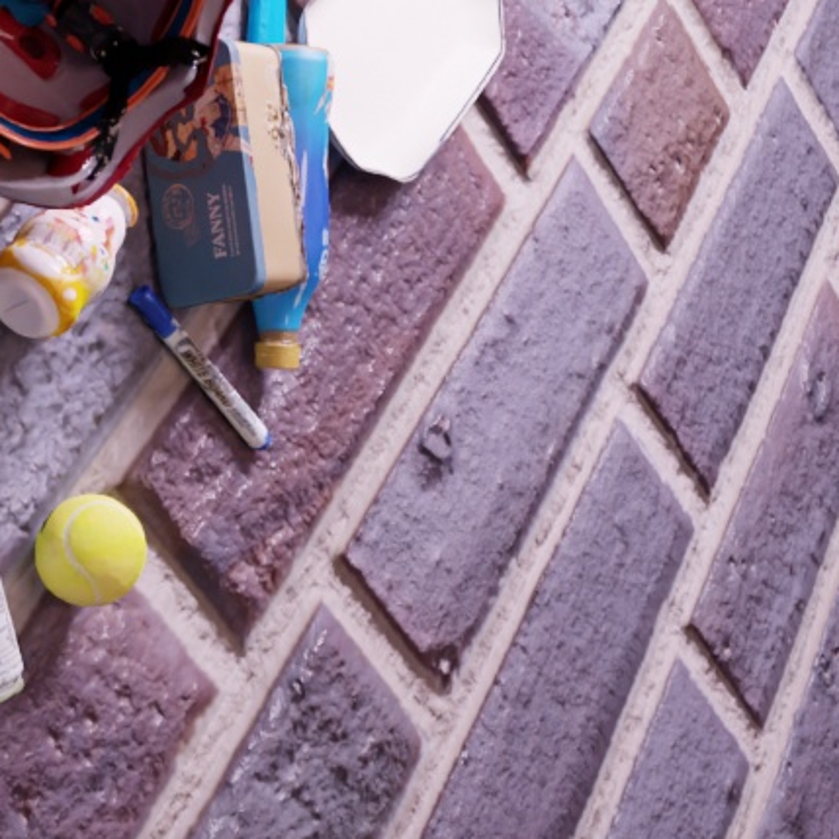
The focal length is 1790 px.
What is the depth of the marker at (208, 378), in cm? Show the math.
Edges: (134, 288), (266, 447)
Real span parallel to the image plane ≈ 13.6 cm
Apparent span = √((266 − 134)² + (447 − 288)²) = 207 px
Depth = focal length × real span / apparent span = 1790 × 13.6 / 207 = 117.6 cm
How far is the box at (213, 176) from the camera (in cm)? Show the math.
Edges: (220, 42), (251, 300)
Real span parallel to the image plane ≈ 17.1 cm
Apparent span = √((251 − 220)² + (300 − 42)²) = 260 px
Depth = focal length × real span / apparent span = 1790 × 17.1 / 260 = 117.7 cm
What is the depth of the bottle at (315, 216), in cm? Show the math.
Edges: (316, 48), (279, 371)
Real span parallel to the image plane ≈ 22.1 cm
Apparent span = √((316 − 279)² + (371 − 48)²) = 325 px
Depth = focal length × real span / apparent span = 1790 × 22.1 / 325 = 121.7 cm
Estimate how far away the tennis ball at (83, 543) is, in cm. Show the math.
Edges: (90, 492), (90, 606)
Real span parallel to the image plane ≈ 6.7 cm
Apparent span = 606 − 492 = 114 px
Depth = focal length × real span / apparent span = 1790 × 6.7 / 114 = 105.2 cm
